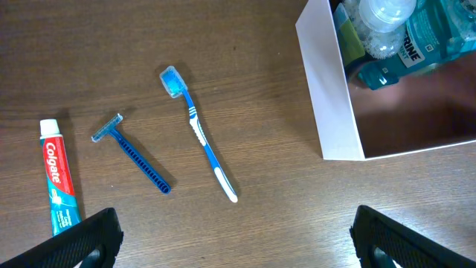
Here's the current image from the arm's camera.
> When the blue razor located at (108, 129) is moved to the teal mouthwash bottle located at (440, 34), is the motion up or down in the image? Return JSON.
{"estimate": "up"}
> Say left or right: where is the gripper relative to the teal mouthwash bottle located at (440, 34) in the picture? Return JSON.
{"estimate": "left"}
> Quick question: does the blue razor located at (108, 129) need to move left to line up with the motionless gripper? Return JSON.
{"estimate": false}
